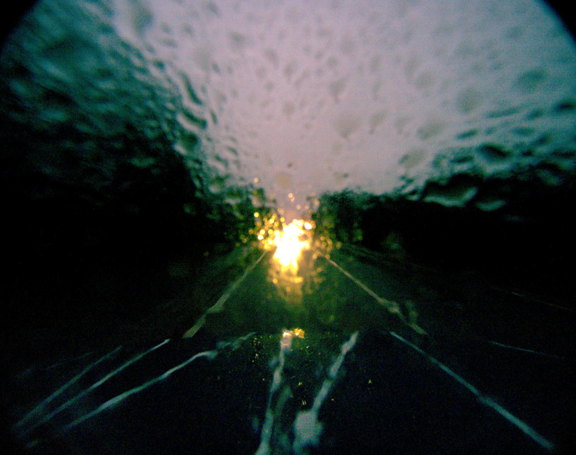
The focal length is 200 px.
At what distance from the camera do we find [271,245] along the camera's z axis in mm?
20374

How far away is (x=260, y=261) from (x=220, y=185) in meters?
20.4

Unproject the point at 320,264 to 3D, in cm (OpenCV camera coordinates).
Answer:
(138, 155, 901)

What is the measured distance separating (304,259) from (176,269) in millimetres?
6461

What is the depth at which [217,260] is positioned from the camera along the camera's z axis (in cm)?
1248

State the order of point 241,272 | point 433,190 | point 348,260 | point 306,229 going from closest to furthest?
point 241,272
point 348,260
point 433,190
point 306,229

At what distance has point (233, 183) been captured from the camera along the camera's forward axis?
29132 mm

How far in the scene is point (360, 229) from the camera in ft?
86.8

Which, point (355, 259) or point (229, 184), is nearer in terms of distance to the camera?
point (355, 259)

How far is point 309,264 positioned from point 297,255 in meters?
2.92

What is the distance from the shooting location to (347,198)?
60.0m

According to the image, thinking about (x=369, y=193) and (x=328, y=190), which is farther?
(x=328, y=190)

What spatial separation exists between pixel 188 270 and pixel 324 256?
7128mm

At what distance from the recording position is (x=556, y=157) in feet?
48.4

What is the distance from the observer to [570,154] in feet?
48.6

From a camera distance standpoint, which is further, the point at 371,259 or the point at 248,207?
the point at 248,207

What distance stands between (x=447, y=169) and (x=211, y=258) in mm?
52287

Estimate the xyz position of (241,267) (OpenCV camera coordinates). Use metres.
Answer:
(-2.29, 1.77, 9.62)

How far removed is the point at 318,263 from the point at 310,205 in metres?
51.7

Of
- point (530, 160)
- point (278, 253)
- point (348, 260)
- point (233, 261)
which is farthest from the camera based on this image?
point (530, 160)

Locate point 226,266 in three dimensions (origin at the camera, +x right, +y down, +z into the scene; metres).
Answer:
(-3.17, 1.84, 10.23)

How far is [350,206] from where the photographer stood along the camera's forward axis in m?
58.6

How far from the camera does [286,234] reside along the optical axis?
98.1 ft
